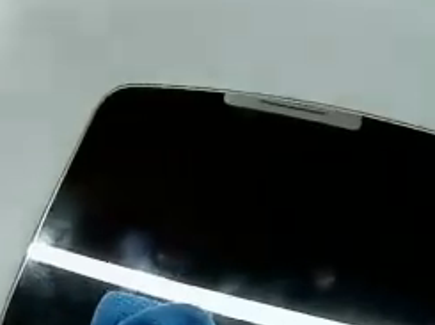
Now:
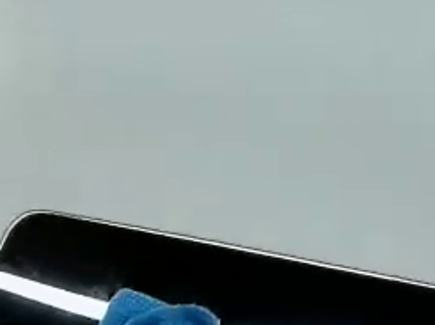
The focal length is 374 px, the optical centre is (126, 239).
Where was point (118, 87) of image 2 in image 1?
[187, 3]
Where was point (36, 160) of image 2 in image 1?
[118, 55]
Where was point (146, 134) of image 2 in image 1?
[218, 33]
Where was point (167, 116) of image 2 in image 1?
[234, 22]
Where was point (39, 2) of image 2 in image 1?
out of view
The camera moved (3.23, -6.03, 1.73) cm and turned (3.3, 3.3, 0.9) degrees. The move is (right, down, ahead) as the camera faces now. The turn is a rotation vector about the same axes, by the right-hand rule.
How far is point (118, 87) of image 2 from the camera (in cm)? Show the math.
In image 1: (187, 3)
Lens distortion: too large to triangulate
Estimated depth ≈ 21.8 cm
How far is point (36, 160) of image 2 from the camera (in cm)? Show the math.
In image 1: (118, 55)
Lens distortion: too large to triangulate
Estimated depth ≈ 21.0 cm
